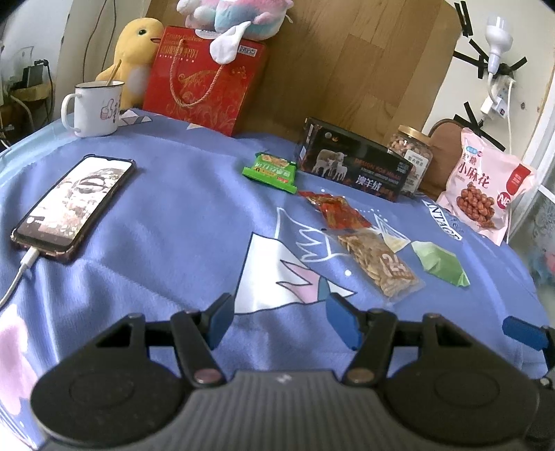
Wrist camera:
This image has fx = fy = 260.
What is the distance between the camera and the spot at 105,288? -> 13.8 centimetres
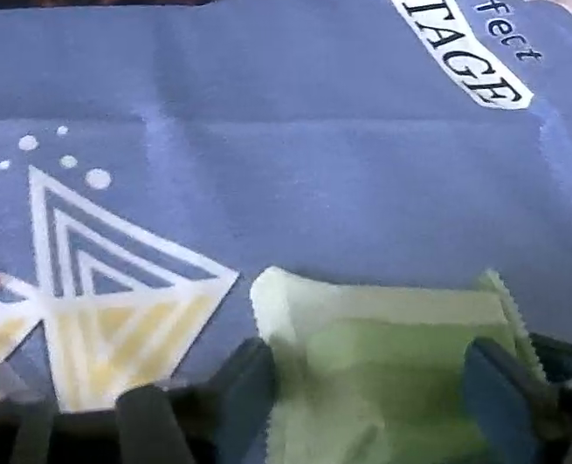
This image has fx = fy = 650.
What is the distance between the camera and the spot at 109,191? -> 18.7 centimetres
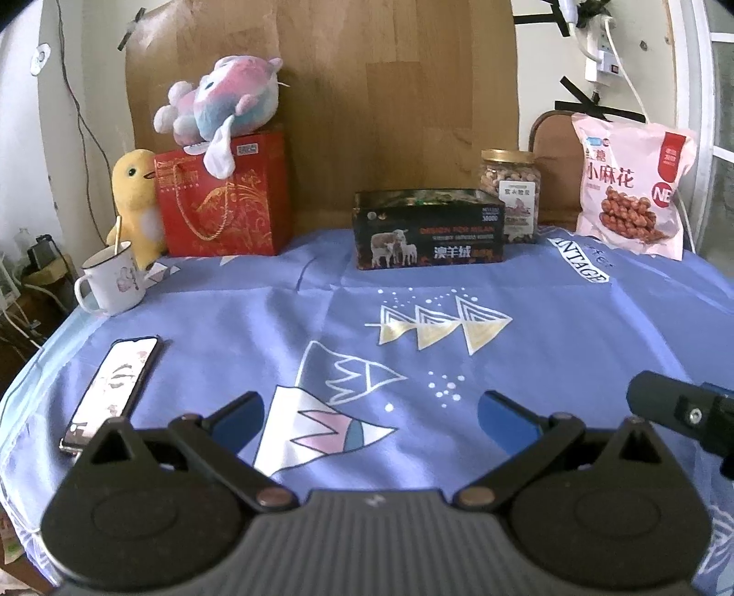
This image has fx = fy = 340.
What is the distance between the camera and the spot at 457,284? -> 39.2 centimetres
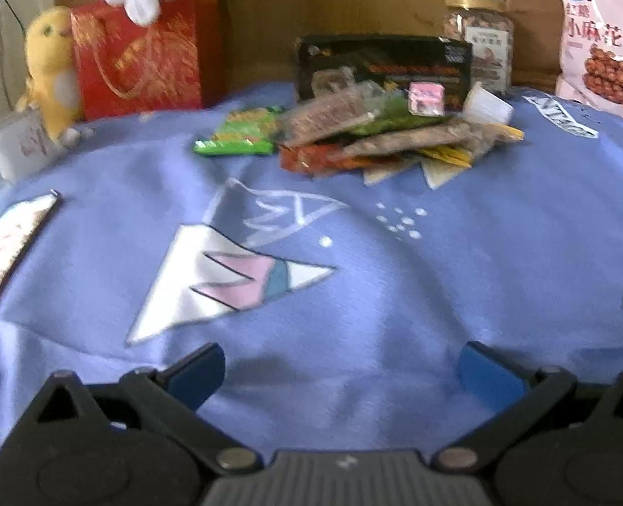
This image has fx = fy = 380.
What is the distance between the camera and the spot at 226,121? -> 33.7 centimetres
